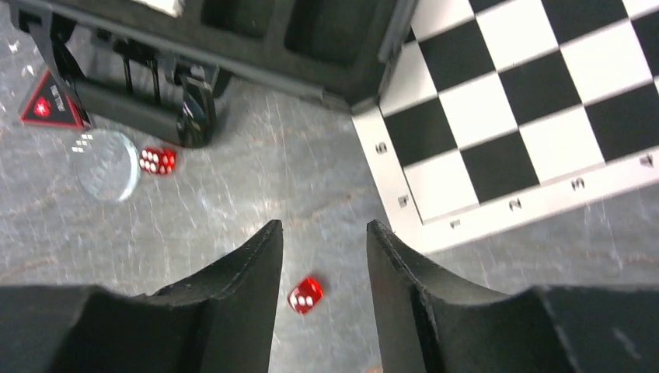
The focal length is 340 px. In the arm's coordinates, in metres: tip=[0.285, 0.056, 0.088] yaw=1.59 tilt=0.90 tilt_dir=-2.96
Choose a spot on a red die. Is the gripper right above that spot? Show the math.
Red die: at (305, 295)
Spot straight below the gripper: (349, 211)
Error right in the image ≈ -0.027 m
Error up in the image ≈ -0.054 m
Image right, in the arm's axes = (cos(yaw), sin(yaw)) = (cos(1.59), sin(1.59)) = (-0.019, 1.000)
Image up, in the arm's axes = (-sin(yaw), cos(yaw)) = (-1.000, -0.019)
Move = error right × image right + error up × image up = -0.027 × (-0.019, 1.000) + (-0.054) × (-1.000, -0.019) = (0.055, -0.026) m
New position = tip + move = (0.285, 0.056) + (0.055, -0.026) = (0.340, 0.030) m
Length of the move = √(0.055² + (-0.026)²) = 0.061 m
Lined up (within 0.02 m)? 0.061 ≥ 0.02, so no
